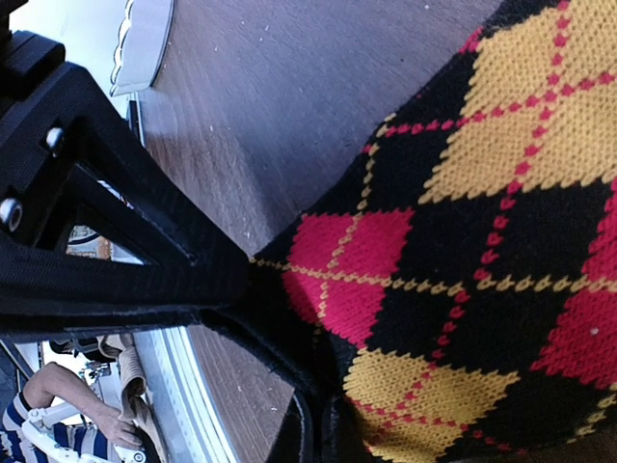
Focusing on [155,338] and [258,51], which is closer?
[258,51]

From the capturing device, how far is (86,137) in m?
0.068

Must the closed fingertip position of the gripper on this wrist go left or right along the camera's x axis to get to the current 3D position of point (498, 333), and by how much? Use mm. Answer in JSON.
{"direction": "right", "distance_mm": 33}

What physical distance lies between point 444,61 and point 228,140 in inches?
4.36

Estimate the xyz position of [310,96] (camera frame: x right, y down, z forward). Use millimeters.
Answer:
(-1, -42, 99)

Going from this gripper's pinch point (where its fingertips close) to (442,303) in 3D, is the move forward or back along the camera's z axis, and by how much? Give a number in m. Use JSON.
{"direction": "back", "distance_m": 0.031}

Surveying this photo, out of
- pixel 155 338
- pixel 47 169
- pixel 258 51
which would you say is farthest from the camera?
pixel 155 338

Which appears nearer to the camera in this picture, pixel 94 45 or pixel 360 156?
pixel 360 156

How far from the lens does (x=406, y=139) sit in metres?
0.067

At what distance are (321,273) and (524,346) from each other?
0.053m

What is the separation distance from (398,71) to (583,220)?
0.178 ft

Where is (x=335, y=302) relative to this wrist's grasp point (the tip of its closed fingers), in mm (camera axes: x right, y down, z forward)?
(4, -36, -10)

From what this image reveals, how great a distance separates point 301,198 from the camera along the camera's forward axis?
105mm

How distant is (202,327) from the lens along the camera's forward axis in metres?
0.189

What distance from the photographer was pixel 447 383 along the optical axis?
6.1cm

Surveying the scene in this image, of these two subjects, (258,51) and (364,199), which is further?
(258,51)

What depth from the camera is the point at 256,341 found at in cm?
9.3

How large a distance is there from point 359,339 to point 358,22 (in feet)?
0.284

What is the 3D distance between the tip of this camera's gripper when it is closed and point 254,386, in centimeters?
5.8

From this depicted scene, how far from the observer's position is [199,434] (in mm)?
223

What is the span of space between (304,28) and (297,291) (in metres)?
0.089

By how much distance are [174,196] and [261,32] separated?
8.8 centimetres

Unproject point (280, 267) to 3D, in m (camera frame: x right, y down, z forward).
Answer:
(-0.010, 0.011, 0.097)

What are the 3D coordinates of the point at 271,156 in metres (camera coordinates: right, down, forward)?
(-0.015, -0.027, 0.118)

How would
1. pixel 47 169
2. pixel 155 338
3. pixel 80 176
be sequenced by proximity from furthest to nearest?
pixel 155 338 > pixel 80 176 > pixel 47 169

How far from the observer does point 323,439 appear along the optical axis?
69 mm

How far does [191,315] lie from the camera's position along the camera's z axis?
0.301 feet
